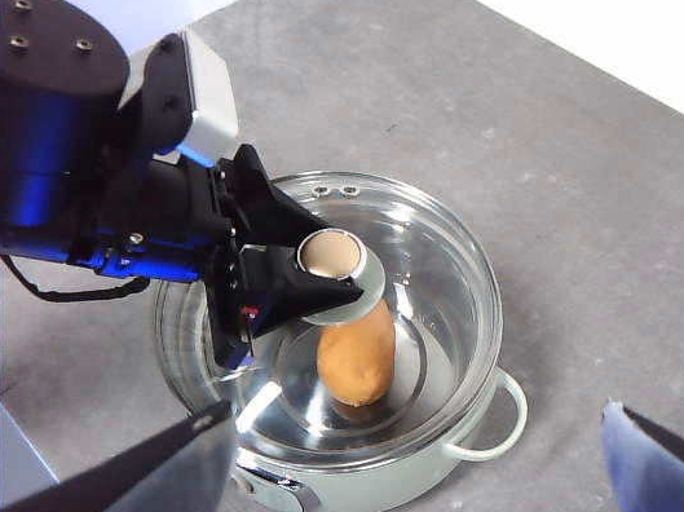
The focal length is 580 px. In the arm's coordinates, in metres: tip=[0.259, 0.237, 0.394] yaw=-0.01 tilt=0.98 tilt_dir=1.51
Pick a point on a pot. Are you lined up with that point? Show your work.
Pot: at (373, 472)
Where the gripper would land if it went straight down: below the picture
Gap right in the picture ≈ -0.011 m
Gap up in the picture ≈ 0.068 m
Picture right, in the arm's axes = (cos(yaw), sin(yaw)) = (cos(-0.01), sin(-0.01)) = (1.000, -0.010)
Picture up, in the arm's axes = (-sin(yaw), cos(yaw)) = (0.010, 1.000)
Move = gap right * picture right + gap up * picture up = -0.011 * (1.000, -0.010) + 0.068 * (0.010, 1.000) = (-0.010, 0.068) m
Goal = tip + move = (0.259, 0.237) + (-0.010, 0.068) = (0.249, 0.305) m
Distance to move = sqrt((-0.010)^2 + 0.068^2) = 0.069 m
Lined up (within 0.02 m)? 0.069 >= 0.02, so no
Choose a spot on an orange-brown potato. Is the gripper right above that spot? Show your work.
Orange-brown potato: at (356, 358)
Where the gripper would land if it went straight down: below the picture
Gap right in the picture ≈ -0.028 m
Gap up in the picture ≈ 0.160 m
Picture right, in the arm's axes = (cos(yaw), sin(yaw)) = (cos(-0.01), sin(-0.01)) = (1.000, -0.010)
Picture up, in the arm's axes = (-sin(yaw), cos(yaw)) = (0.010, 1.000)
Move = gap right * picture right + gap up * picture up = -0.028 * (1.000, -0.010) + 0.160 * (0.010, 1.000) = (-0.026, 0.160) m
Goal = tip + move = (0.259, 0.237) + (-0.026, 0.160) = (0.233, 0.397) m
Distance to move = sqrt((-0.026)^2 + 0.160^2) = 0.162 m
Lined up (within 0.02 m)? 0.162 >= 0.02, so no
